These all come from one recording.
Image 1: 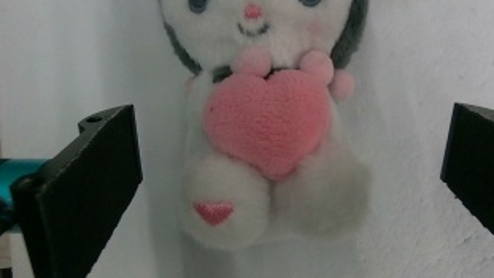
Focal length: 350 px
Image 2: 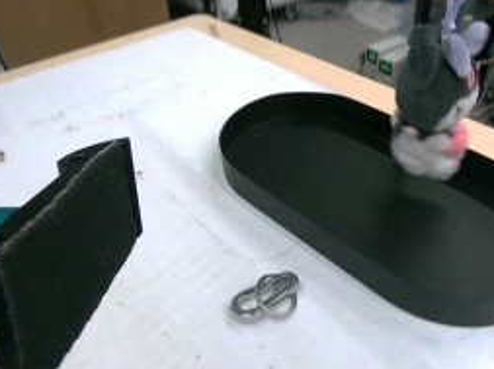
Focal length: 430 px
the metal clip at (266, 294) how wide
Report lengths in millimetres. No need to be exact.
26 mm
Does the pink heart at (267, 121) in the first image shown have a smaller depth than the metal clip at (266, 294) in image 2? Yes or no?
yes
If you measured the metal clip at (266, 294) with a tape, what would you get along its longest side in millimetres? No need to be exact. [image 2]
44 mm
